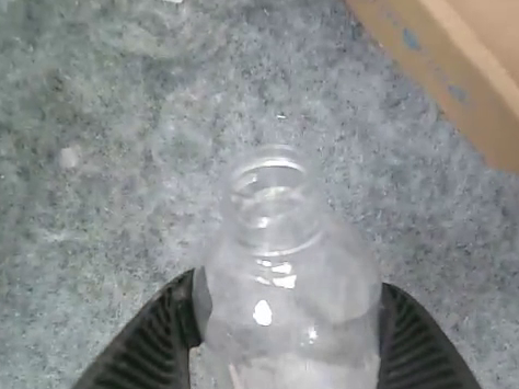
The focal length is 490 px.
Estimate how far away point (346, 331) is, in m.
0.12
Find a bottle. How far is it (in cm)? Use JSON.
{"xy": [288, 286], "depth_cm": 12.3}
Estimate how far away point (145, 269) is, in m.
0.19
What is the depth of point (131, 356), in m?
0.10
